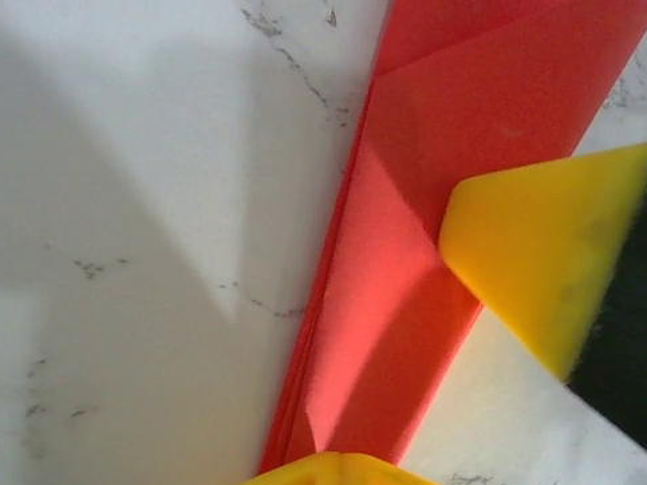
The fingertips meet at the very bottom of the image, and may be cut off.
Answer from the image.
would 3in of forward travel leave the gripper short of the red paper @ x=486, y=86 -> no
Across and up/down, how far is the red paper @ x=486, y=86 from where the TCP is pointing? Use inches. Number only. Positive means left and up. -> (-1.2, 2.4)
